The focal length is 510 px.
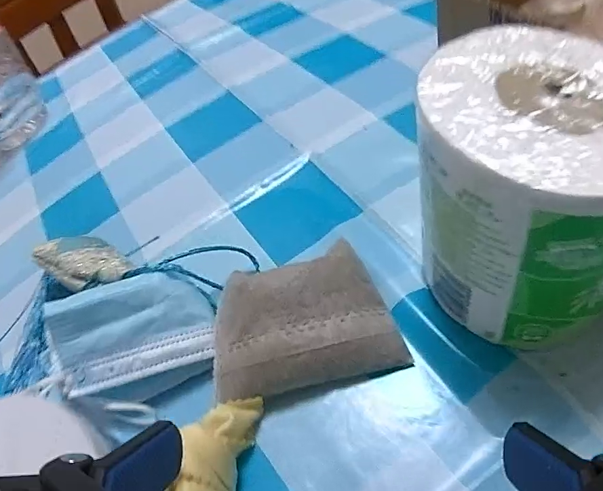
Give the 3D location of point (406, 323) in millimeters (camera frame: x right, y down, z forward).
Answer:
(48, 35, 225)

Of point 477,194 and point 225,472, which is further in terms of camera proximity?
point 225,472

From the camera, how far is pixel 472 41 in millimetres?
183

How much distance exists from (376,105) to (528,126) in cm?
18.8

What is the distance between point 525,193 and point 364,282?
4.05 inches

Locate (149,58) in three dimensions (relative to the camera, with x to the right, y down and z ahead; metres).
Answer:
(-0.146, -0.181, 0.446)

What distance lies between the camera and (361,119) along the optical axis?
32.1cm

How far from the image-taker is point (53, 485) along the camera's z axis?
3.02 inches

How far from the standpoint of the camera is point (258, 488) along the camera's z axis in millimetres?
193

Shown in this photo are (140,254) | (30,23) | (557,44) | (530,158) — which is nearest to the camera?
(530,158)

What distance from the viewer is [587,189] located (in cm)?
12.9

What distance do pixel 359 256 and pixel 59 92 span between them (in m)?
0.38

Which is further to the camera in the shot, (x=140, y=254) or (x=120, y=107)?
(x=120, y=107)

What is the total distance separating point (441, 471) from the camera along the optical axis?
0.18 meters

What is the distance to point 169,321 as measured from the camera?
22.5 cm

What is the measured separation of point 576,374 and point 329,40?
0.32 meters

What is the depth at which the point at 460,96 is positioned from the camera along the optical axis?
0.16 metres

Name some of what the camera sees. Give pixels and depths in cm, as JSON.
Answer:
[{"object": "blue face mask", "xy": [124, 326], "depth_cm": 22.0}, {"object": "small tasselled sachet", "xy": [81, 258], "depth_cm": 25.1}, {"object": "grey pouch", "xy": [305, 322], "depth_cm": 21.0}, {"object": "white round lid", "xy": [17, 435], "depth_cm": 15.2}, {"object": "yellow cloth", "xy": [209, 482], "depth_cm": 17.3}]
